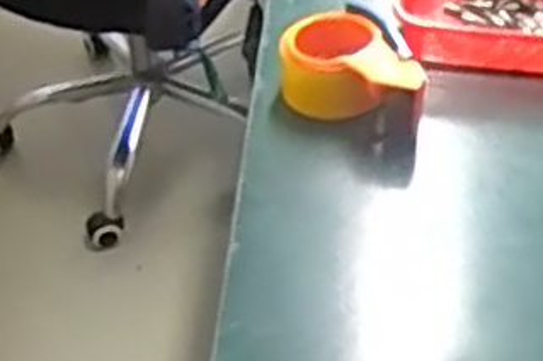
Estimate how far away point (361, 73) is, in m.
0.97
